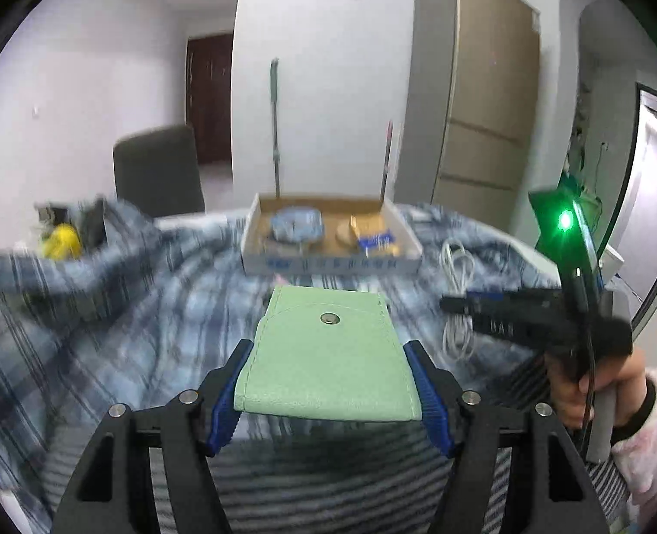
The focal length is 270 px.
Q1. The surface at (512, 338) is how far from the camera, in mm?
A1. Approximately 138 mm.

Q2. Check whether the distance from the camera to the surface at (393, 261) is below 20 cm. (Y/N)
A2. N.

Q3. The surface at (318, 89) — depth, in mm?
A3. Approximately 1176 mm.

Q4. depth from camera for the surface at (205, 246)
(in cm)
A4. Approximately 35.2 cm.

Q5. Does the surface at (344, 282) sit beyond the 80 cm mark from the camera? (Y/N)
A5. N.

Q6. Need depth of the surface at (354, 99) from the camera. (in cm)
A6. Approximately 123.0 cm.

